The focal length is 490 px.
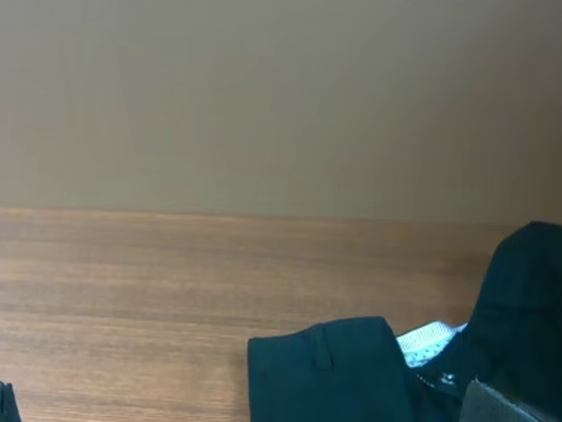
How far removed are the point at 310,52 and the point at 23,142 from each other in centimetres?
36.1

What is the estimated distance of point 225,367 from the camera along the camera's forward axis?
369mm

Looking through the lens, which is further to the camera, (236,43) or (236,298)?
(236,43)

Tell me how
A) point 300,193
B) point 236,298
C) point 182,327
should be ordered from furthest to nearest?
point 300,193
point 236,298
point 182,327

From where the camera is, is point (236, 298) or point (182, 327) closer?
point (182, 327)

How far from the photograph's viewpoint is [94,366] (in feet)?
1.175

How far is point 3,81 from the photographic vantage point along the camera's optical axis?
53.8 centimetres

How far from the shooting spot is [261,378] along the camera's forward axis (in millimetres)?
324

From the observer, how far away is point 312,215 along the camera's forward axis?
63.4 centimetres

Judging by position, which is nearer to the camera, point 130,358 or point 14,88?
point 130,358

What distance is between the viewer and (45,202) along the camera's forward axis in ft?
1.990

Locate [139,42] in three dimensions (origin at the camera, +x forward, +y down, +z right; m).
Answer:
(0.530, -0.187, -0.158)

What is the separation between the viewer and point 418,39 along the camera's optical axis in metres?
0.546

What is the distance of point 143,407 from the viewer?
0.324 meters

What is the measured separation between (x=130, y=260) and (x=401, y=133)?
0.348m

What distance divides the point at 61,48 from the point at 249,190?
272 millimetres

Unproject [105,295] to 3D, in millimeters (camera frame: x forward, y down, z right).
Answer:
(443, 80, -167)

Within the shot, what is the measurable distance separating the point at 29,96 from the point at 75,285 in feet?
0.810

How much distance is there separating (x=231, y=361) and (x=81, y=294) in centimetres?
17.0

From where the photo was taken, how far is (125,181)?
1.968 ft

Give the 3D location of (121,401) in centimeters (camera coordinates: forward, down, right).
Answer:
(32.8, 13.5, -11.3)

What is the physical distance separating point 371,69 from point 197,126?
0.688 feet

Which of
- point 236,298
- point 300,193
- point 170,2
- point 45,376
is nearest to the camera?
point 45,376
